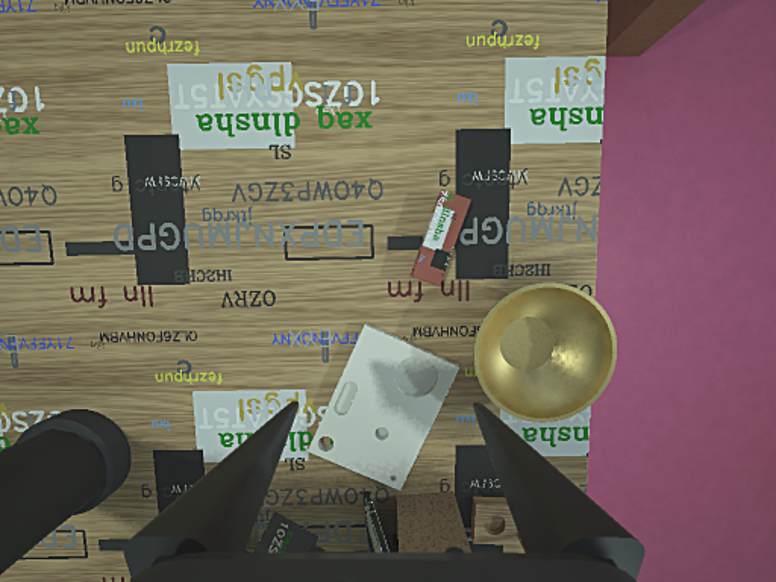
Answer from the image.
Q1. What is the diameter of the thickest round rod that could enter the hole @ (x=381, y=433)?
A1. 1.2 cm

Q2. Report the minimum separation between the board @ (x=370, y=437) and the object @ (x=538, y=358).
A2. 1.9 cm

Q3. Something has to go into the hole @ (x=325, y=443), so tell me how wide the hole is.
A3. 1.4 cm

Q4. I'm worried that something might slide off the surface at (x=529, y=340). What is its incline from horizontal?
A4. 0 degrees

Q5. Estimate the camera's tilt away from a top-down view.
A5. 5 degrees

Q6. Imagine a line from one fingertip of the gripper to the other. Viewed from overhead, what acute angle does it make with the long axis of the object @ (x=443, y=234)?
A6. 71 degrees

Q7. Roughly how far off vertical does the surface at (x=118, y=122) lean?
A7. 90 degrees

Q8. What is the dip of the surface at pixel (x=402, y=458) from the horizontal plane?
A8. 0 degrees

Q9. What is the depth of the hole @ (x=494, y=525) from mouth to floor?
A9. 0.6 cm

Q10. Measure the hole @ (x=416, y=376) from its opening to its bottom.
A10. 0.5 cm

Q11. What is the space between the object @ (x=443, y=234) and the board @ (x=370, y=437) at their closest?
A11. 5.5 cm

